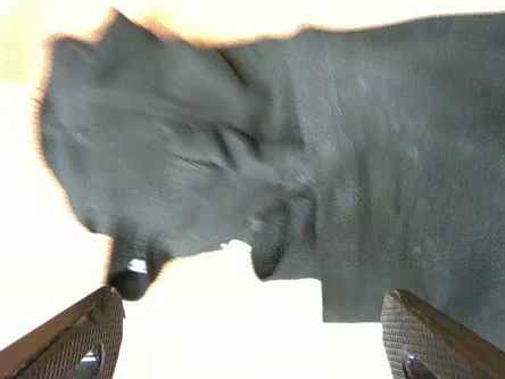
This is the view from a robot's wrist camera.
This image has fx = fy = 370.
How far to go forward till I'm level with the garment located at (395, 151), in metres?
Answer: roughly 0.115 m
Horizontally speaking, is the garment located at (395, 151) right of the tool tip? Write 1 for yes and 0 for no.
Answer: 1
